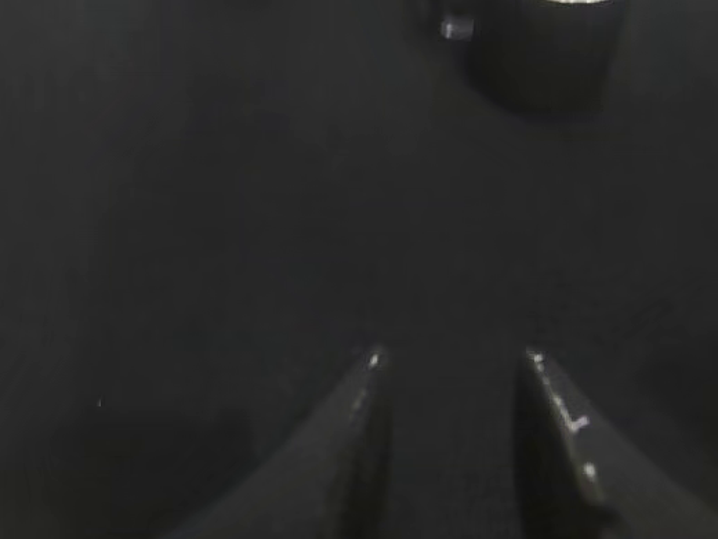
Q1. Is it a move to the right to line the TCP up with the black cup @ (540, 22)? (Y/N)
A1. Y

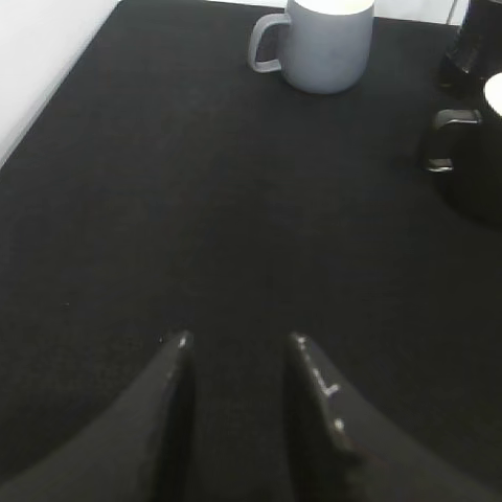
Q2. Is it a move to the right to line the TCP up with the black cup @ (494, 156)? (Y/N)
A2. Y

